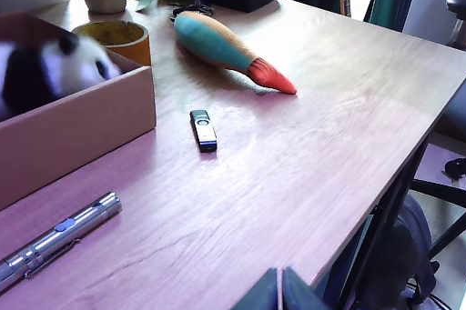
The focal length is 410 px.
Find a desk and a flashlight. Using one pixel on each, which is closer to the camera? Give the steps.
Desk: at (278, 169), depth ≈ 40.0 cm
Flashlight: at (47, 245), depth ≈ 28.8 cm
Depths: 28.8 < 40.0
Closer to the camera: flashlight
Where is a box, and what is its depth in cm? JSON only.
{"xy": [58, 136], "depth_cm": 33.7}
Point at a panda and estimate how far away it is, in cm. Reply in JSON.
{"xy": [42, 73], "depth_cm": 36.5}
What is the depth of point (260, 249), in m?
0.32
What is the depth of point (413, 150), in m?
0.46
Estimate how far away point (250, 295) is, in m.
0.11
